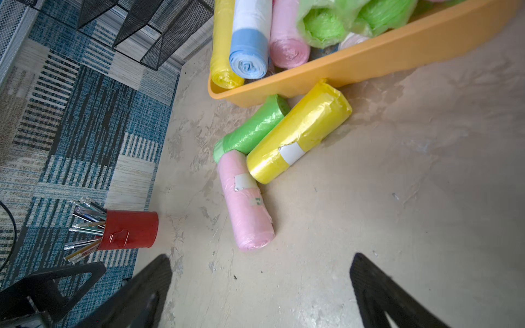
### Stretching a string straight from the camera to each, which of the yellow roll at [323, 110] or the green roll at [245, 138] needs less string?
a) the green roll
b) the yellow roll
b

### Which has less clearance from the photo's top edge, the pink roll at [254, 234] or the green roll at [245, 138]?
a) the pink roll
b) the green roll
b

### Assuming the yellow roll at [323, 110] and the green roll at [245, 138] were identical in real size, which would cover more pixels, the green roll at [245, 138] or the yellow roll at [323, 110]?
a) the yellow roll
b) the green roll
a

